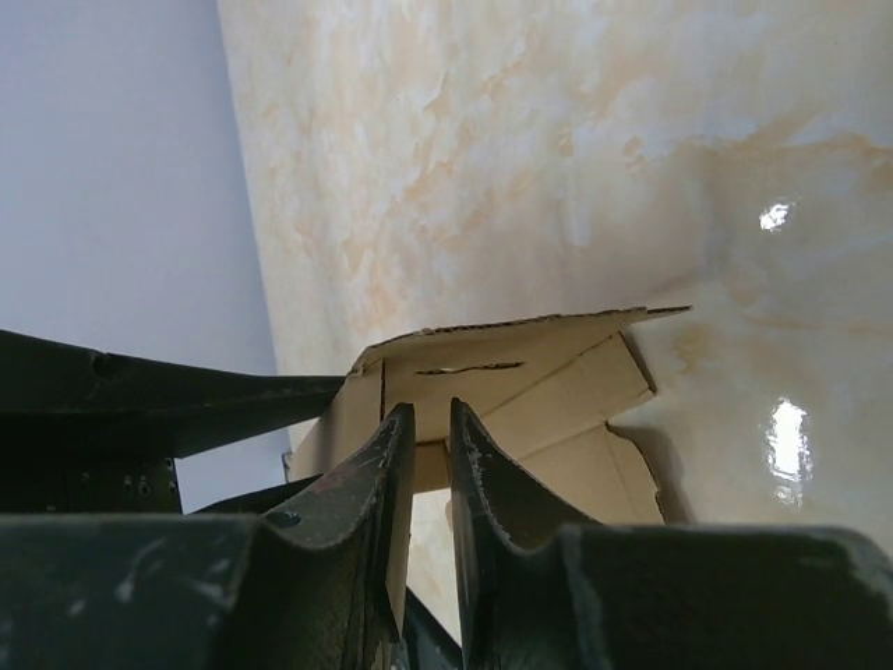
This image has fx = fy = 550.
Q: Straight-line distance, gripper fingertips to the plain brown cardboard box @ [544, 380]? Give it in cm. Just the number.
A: 7.0
